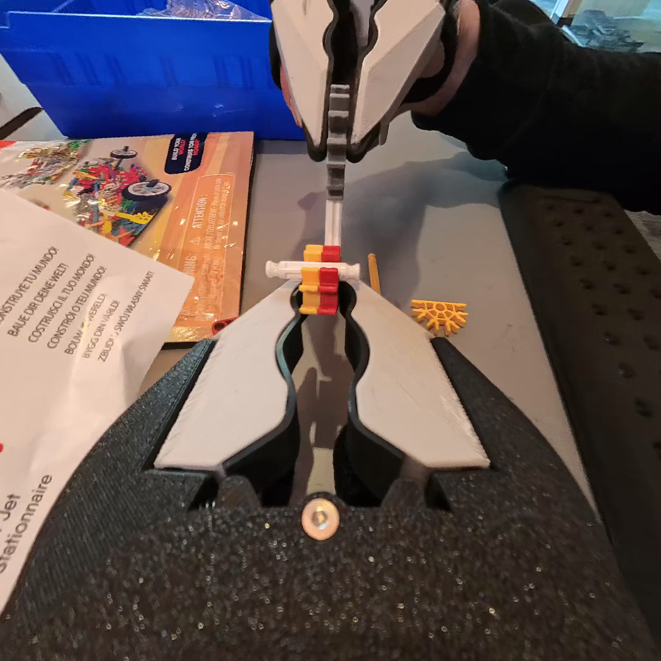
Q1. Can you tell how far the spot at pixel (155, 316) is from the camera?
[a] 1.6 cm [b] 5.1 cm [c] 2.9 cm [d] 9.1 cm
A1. [d]

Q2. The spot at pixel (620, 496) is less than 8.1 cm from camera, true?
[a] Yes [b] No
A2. [b]

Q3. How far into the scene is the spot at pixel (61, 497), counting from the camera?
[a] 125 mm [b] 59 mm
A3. [b]

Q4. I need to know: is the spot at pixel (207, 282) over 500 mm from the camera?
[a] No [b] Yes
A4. [a]

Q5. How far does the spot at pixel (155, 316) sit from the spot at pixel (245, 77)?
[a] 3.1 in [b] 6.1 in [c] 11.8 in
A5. [c]

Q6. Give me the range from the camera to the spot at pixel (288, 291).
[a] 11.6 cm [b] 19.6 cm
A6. [a]

